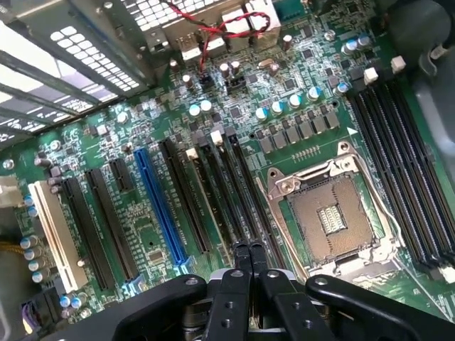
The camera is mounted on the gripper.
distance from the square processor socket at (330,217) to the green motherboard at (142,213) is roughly 143 millimeters
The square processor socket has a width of 48 millimeters.
